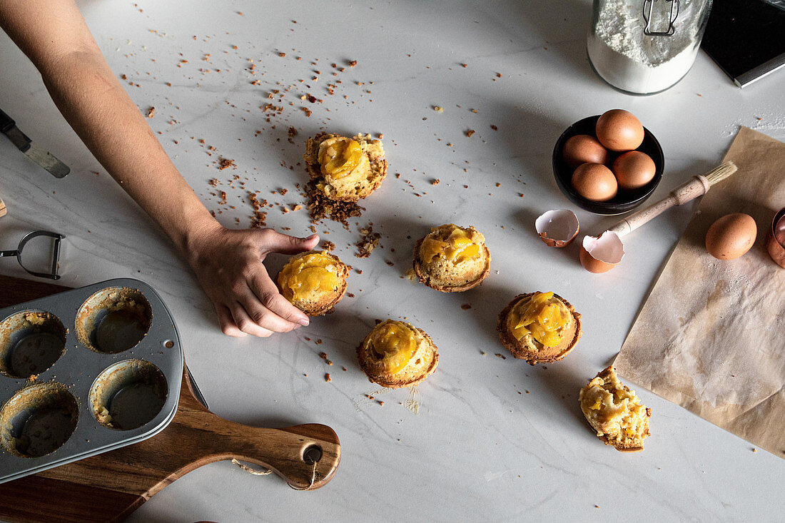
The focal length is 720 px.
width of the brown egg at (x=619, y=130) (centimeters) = 4.5
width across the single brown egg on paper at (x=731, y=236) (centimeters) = 4.5
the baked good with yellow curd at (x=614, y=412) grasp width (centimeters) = 5.5
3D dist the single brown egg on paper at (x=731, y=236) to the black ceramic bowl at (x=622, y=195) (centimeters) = 11.7
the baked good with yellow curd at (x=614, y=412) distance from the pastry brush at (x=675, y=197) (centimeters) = 24.0
